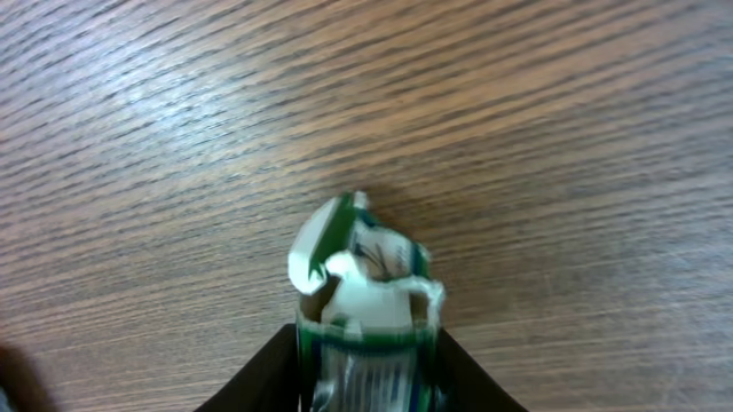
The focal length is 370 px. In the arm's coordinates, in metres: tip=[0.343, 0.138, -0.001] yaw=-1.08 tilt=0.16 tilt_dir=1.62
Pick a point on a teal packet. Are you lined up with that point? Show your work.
Teal packet: at (372, 296)
Where the gripper would land: (368, 315)
Offset right in the picture ~ 0.005 m
Offset up in the picture ~ 0.024 m
Picture right, in the arm's axes = (cos(yaw), sin(yaw)) = (cos(-1.08), sin(-1.08)) = (0.471, -0.882)
Picture up, in the arm's axes = (-sin(yaw), cos(yaw)) = (0.882, 0.471)
Move = offset right * picture right + offset up * picture up = 0.005 * (0.471, -0.882) + 0.024 * (0.882, 0.471) = (0.024, 0.007) m
New position = tip + move = (0.343, 0.138) + (0.024, 0.007) = (0.367, 0.145) m
Length of the move = sqrt(0.024**2 + 0.007**2) = 0.025 m
Lined up (within 0.02 m)? 0.025 >= 0.02, so no
